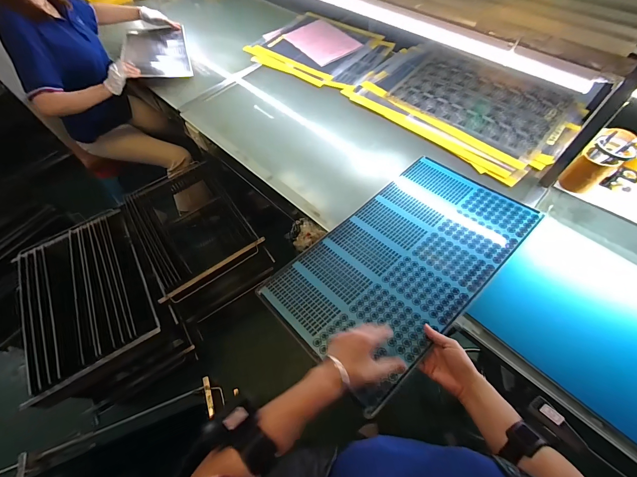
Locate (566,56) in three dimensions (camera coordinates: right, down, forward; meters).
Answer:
(0.514, -0.378, 0.610)

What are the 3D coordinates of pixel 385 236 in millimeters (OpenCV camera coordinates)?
(169, -4, 742)

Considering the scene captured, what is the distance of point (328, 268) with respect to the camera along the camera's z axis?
27.67 inches

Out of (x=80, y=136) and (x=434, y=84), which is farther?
(x=80, y=136)

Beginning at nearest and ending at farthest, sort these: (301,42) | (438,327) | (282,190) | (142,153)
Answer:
(438,327) < (282,190) < (301,42) < (142,153)

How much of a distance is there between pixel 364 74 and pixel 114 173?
1408 millimetres

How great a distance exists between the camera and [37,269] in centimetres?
108.1

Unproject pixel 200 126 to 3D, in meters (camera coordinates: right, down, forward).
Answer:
(-0.420, -0.399, 1.052)

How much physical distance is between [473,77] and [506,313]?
0.86m

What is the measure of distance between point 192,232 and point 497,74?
1494 mm

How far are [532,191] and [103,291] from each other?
4.572 feet

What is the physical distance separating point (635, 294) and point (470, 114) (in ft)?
2.18

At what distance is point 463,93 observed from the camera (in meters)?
1.03

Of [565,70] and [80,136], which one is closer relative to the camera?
[565,70]

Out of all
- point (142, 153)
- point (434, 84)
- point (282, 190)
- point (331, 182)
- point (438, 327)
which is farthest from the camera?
point (142, 153)

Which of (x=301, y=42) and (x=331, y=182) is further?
(x=301, y=42)

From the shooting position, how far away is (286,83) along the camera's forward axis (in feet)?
4.00

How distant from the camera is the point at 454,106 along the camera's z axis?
1.00m

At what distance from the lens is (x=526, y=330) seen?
1.04 m

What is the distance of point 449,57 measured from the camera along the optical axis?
1.17 metres

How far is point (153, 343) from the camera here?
1127 millimetres

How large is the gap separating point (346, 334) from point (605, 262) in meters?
0.74

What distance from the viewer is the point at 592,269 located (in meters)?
0.79
